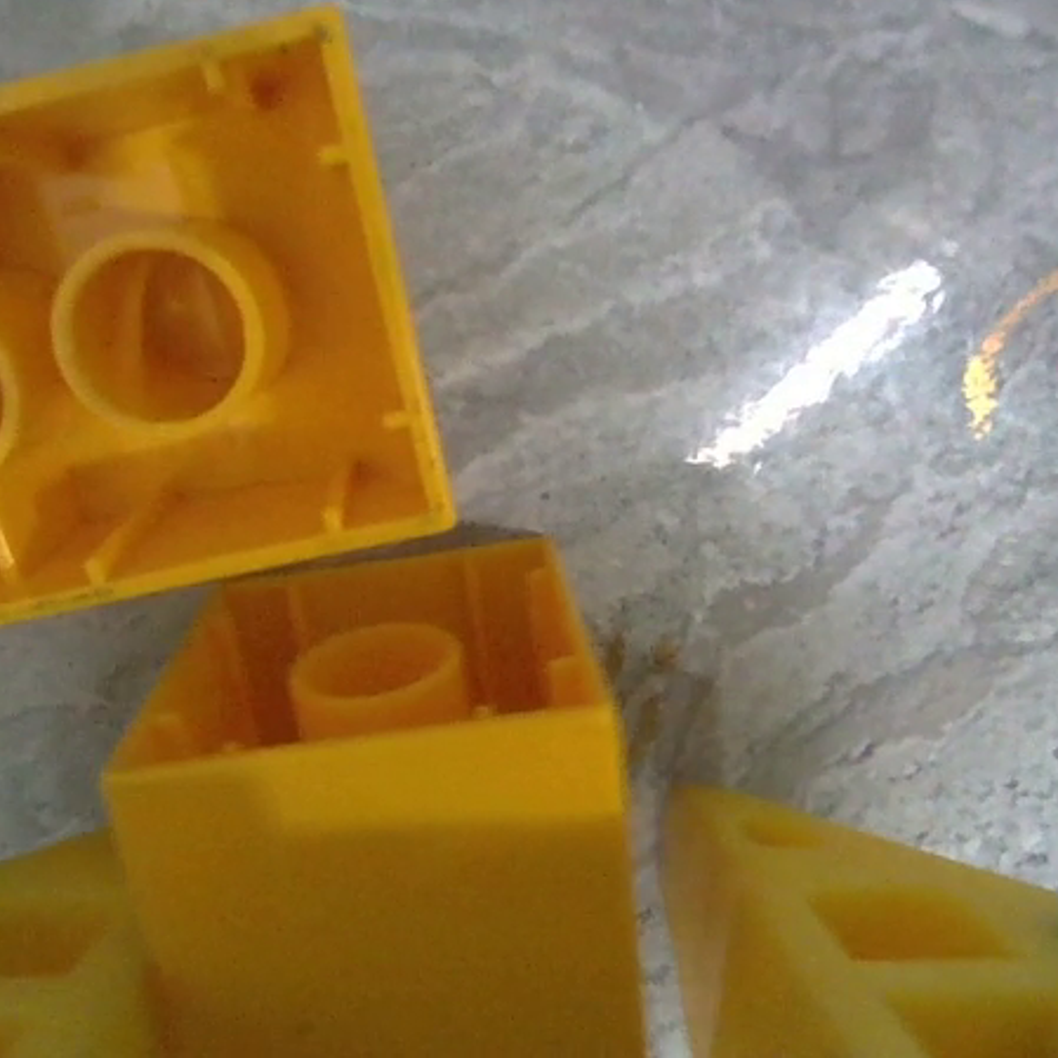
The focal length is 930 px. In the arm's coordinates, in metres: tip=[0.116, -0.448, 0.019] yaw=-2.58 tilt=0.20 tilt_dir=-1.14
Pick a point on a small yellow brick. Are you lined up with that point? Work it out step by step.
Small yellow brick: at (389, 873)
Spot straight below the gripper: (457, 836)
Error right in the image ≈ -0.005 m
Error up in the image ≈ 0.020 m (measured parallel to the ground, though from here the point appears below the landing spot)
Image right, in the arm's axes = (cos(yaw), sin(yaw)) = (cos(-2.58), sin(-2.58)) = (-0.846, -0.533)
Image up, in the arm's axes = (-sin(yaw), cos(yaw)) = (0.533, -0.846)
Move = error right × image right + error up × image up = -0.005 × (-0.846, -0.533) + 0.020 × (0.533, -0.846) = (0.015, -0.014) m
Goal = tip + move = (0.116, -0.448) + (0.015, -0.014) = (0.131, -0.462) m
Length of the move = √(0.015² + (-0.014)²) = 0.021 m
Lined up (within 0.02 m)? 0.021 ≥ 0.02, so no
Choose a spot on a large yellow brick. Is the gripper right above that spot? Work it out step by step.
Large yellow brick: at (36, 399)
Spot straight below the gripper: (457, 836)
Error right in the image ≈ -0.029 m
Error up in the image ≈ 0.048 m
Image right, in the arm's axes = (cos(yaw), sin(yaw)) = (cos(-2.58), sin(-2.58)) = (-0.846, -0.533)
Image up, in the arm's axes = (-sin(yaw), cos(yaw)) = (0.533, -0.846)
Move = error right × image right + error up × image up = -0.029 × (-0.846, -0.533) + 0.048 × (0.533, -0.846) = (0.050, -0.025) m
Goal = tip + move = (0.116, -0.448) + (0.050, -0.025) = (0.166, -0.473) m
Length of the move = √(0.050² + (-0.025)²) = 0.056 m
Lined up (within 0.02 m)? 0.056 ≥ 0.02, so no
